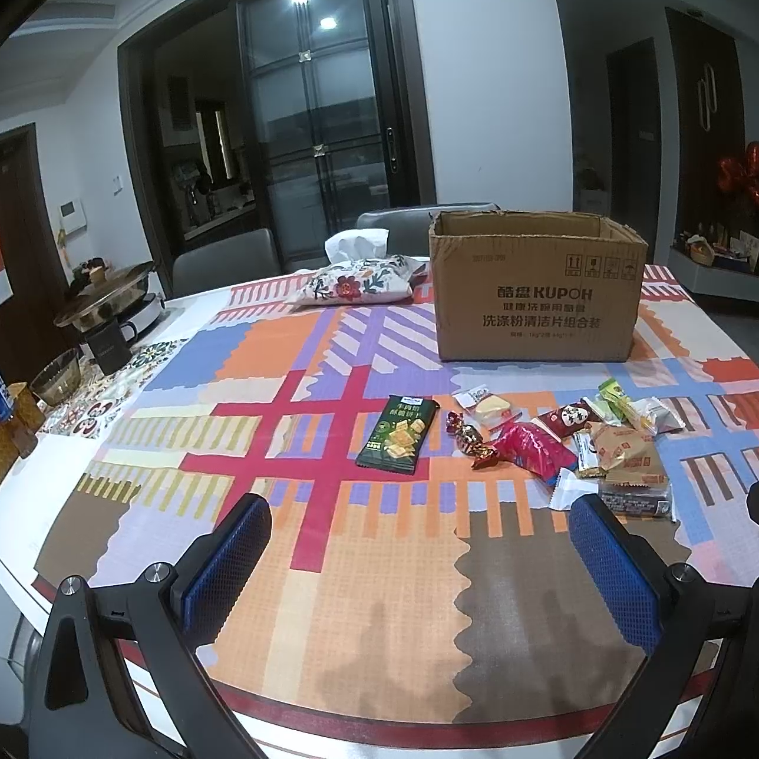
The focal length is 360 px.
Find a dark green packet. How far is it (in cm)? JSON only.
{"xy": [399, 433], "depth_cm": 32.5}
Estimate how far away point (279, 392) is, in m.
0.417
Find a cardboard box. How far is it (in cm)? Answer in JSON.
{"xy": [524, 286], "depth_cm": 35.1}
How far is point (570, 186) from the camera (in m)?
1.273
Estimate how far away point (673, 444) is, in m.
0.284
